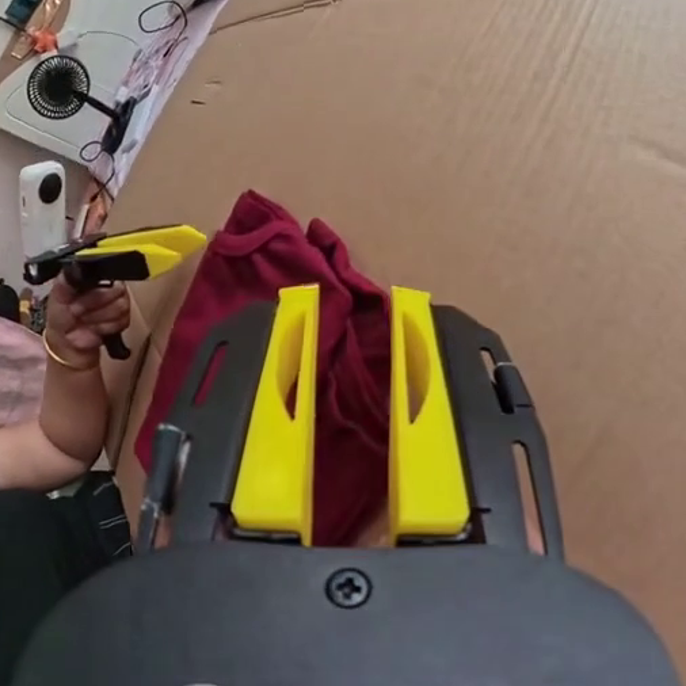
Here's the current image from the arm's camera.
How far is the surface at 617,468 from me, looking through this camera? A rough figure will do.
=> 18 cm.
Estimate the distance from the camera to the surface at 71,29. A rough figure will do.
=> 101 cm.
How far into the scene is the surface at 350,332, counting from the camera? A rough figure will do.
=> 28 cm.
is the surface at 412,115 closer than 70 cm to the camera
True or false?
=> True.
